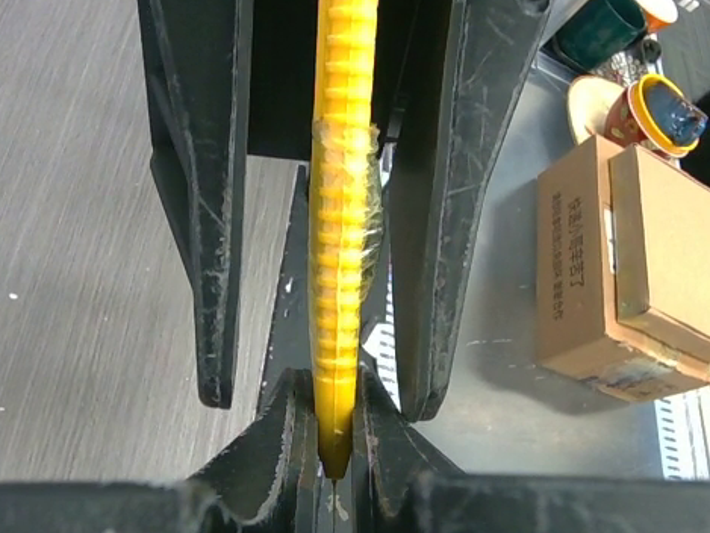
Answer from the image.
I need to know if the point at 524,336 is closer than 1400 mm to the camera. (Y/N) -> Y
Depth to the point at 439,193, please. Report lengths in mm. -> 109 mm
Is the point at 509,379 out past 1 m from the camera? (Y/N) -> N
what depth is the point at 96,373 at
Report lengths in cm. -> 41.7 cm
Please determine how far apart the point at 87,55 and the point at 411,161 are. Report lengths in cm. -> 49.6 cm
